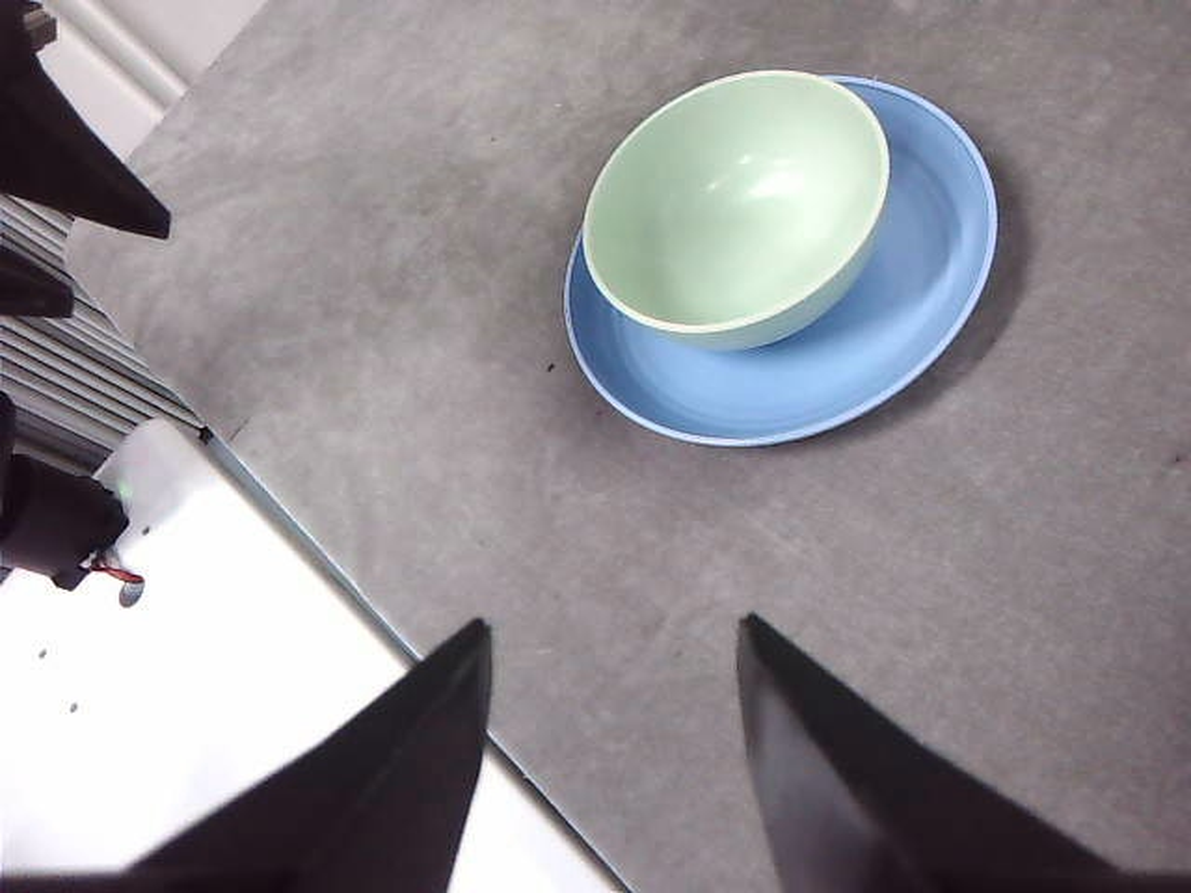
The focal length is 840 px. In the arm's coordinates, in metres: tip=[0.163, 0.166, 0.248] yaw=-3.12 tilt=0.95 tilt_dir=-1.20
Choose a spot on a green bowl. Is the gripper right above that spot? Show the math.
Green bowl: at (734, 213)
Where the gripper would land: (873, 805)
Offset right in the image ≈ -0.025 m
Offset up in the image ≈ 0.268 m
Image right, in the arm's axes = (cos(yaw), sin(yaw)) = (cos(-3.12), sin(-3.12)) = (-1.000, -0.022)
Image up, in the arm's axes = (-sin(yaw), cos(yaw)) = (0.022, -1.000)
Move = offset right × image right + offset up × image up = -0.025 × (-1.000, -0.022) + 0.268 × (0.022, -1.000) = (0.031, -0.267) m
Goal = tip + move = (0.163, 0.166) + (0.031, -0.267) = (0.194, -0.101) m
Length of the move = √(0.031² + (-0.267)²) = 0.269 m
Lined up (within 0.02 m)? 0.269 ≥ 0.02, so no
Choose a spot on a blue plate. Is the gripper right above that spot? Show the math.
Blue plate: at (791, 389)
Where the gripper would land: (873, 805)
Offset right in the image ≈ -0.010 m
Offset up in the image ≈ 0.172 m
Image right, in the arm's axes = (cos(yaw), sin(yaw)) = (cos(-3.12), sin(-3.12)) = (-1.000, -0.022)
Image up, in the arm's axes = (-sin(yaw), cos(yaw)) = (0.022, -1.000)
Move = offset right × image right + offset up × image up = -0.010 × (-1.000, -0.022) + 0.172 × (0.022, -1.000) = (0.014, -0.172) m
Goal = tip + move = (0.163, 0.166) + (0.014, -0.172) = (0.177, -0.006) m
Length of the move = √(0.014² + (-0.172)²) = 0.173 m
Lined up (within 0.02 m)? 0.173 ≥ 0.02, so no
